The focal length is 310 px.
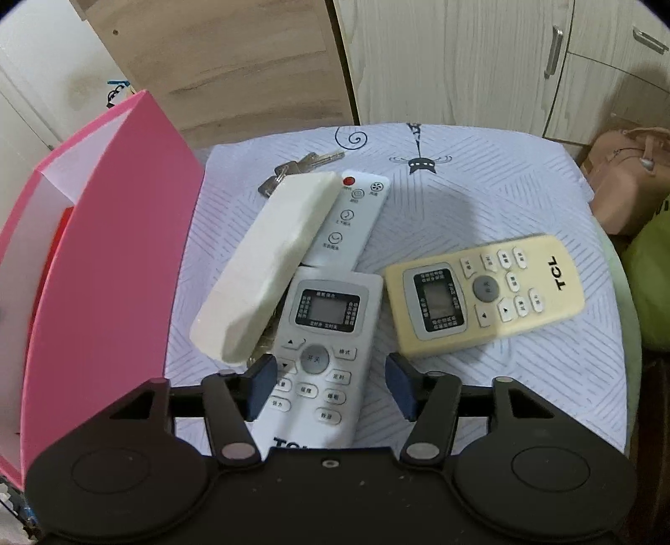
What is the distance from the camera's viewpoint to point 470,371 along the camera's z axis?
0.522ft

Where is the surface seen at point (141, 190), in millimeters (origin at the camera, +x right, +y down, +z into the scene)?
(-138, -74, 191)

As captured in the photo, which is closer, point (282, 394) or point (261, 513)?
point (261, 513)

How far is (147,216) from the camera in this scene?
198mm

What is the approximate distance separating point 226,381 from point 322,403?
73mm

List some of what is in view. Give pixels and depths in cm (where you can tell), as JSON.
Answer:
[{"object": "slim white remote", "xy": [356, 213], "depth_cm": 21.2}, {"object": "box", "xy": [109, 251], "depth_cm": 15.9}, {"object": "pink bag", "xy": [624, 180]}, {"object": "yellowed TCL remote", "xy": [481, 294], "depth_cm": 16.0}, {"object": "patterned cloth", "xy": [532, 369], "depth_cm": 14.9}, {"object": "white TCL remote", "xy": [324, 335], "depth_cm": 17.2}]

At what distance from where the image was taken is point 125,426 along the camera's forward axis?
0.06 meters

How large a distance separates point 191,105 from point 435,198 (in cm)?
61.3

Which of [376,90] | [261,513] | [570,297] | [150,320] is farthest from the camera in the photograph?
[376,90]

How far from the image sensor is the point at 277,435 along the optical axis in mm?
155

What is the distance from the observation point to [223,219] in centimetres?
24.3

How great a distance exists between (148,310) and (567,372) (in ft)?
0.91

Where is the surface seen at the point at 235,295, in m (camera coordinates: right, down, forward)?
(-0.057, 0.003, 0.184)

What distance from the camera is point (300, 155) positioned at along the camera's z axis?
26.0 centimetres

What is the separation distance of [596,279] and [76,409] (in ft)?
1.10

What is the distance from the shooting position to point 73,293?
0.13 m

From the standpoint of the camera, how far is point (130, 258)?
7.06 inches

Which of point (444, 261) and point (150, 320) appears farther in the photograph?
point (150, 320)
